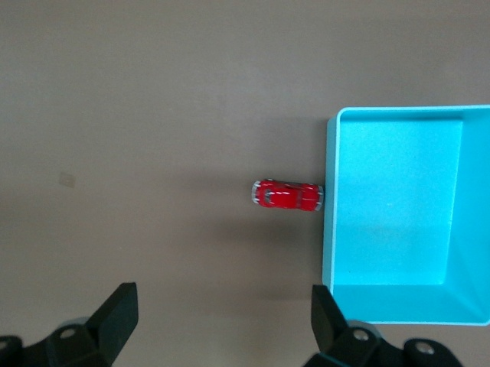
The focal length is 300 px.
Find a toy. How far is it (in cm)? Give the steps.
Pixel: (269, 193)
Edges: (251, 191), (322, 197)
Size in pixels = √((322 - 251)² + (197 - 191)²) = 71 px
Physical size ≈ 11.7 cm
Depth = focal length × physical size / size in pixels = 300 × 11.7 / 71 = 49.4 cm
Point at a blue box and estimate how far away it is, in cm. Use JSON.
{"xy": [407, 237], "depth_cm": 51.9}
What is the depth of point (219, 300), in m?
0.556
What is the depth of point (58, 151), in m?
0.519
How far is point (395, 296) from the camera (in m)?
0.502
